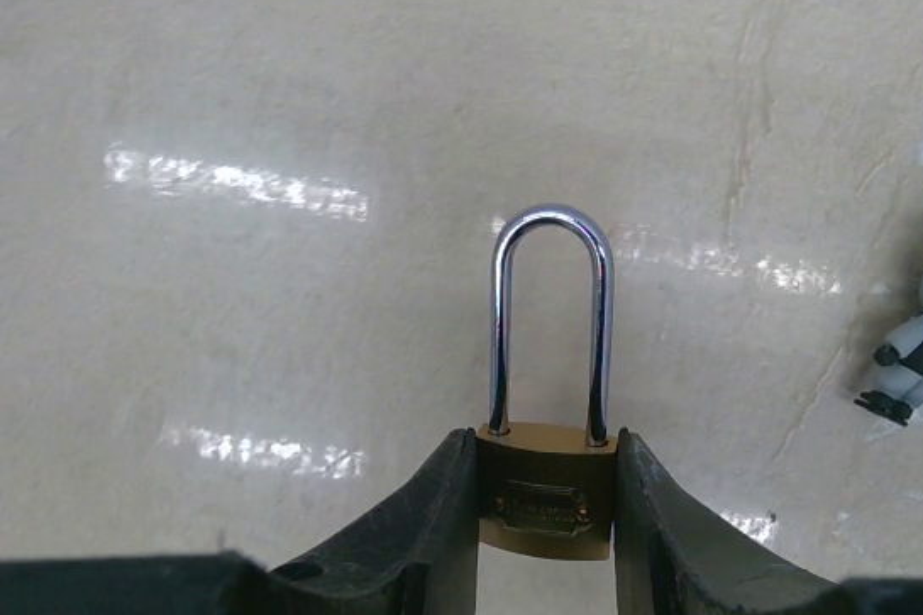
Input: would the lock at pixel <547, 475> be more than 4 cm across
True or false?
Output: False
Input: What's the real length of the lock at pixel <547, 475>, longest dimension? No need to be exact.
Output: ~7 cm
